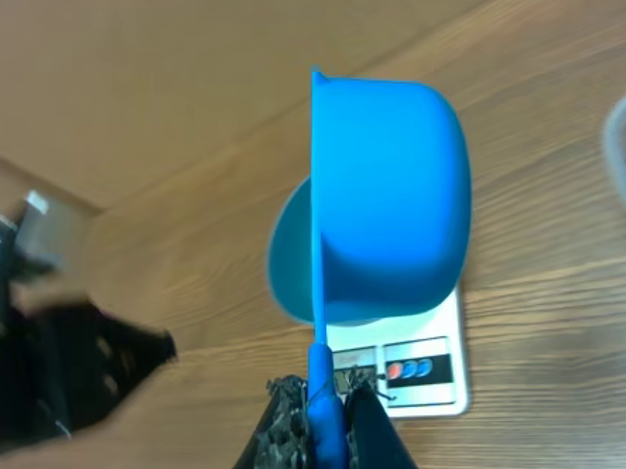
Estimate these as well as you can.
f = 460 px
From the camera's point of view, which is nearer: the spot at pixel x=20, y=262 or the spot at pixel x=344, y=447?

the spot at pixel x=344, y=447

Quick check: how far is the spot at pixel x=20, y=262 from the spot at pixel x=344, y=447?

About 24.0cm apart.

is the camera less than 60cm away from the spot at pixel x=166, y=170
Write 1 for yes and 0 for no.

0

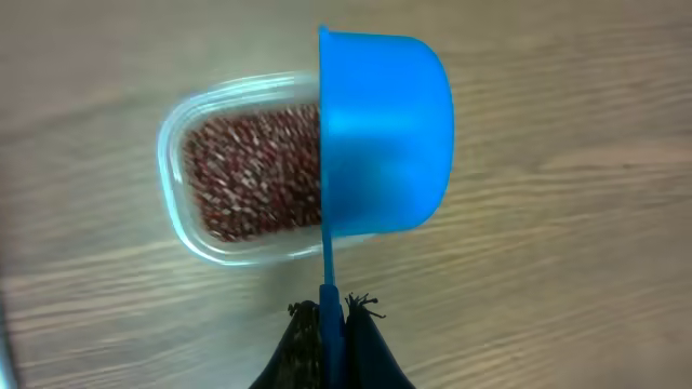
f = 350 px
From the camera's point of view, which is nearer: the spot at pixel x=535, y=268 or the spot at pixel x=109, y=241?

the spot at pixel x=109, y=241

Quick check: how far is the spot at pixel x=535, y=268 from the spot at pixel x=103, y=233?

About 40.1cm apart.

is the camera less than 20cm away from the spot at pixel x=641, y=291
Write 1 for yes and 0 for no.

0

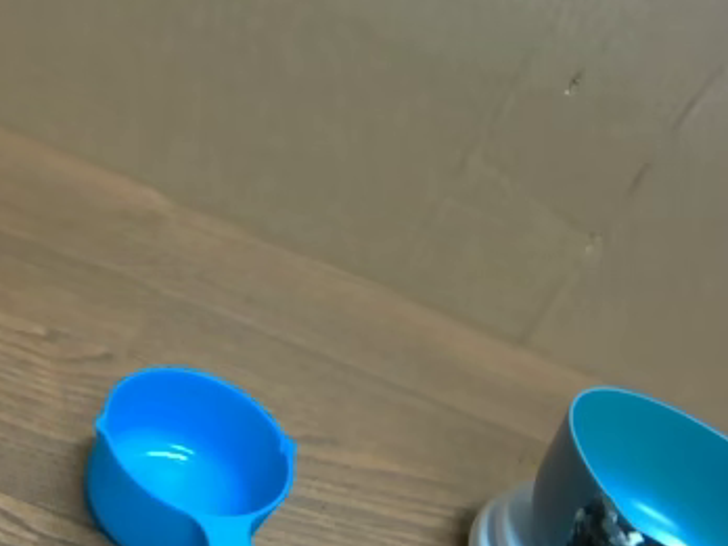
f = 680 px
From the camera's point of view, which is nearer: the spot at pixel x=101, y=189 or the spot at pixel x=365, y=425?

the spot at pixel x=365, y=425

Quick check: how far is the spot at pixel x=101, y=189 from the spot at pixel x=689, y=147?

About 49.6cm apart.

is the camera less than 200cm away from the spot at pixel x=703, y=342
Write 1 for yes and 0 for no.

1

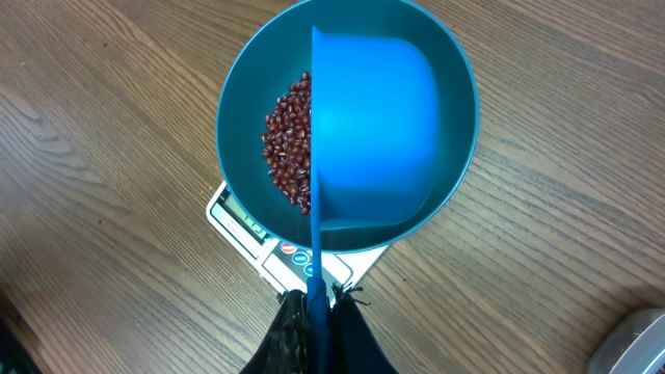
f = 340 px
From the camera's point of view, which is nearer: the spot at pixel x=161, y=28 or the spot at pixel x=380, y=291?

the spot at pixel x=380, y=291

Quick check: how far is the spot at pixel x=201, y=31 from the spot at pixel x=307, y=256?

About 26.9cm apart.

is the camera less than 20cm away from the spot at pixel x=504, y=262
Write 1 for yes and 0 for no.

0

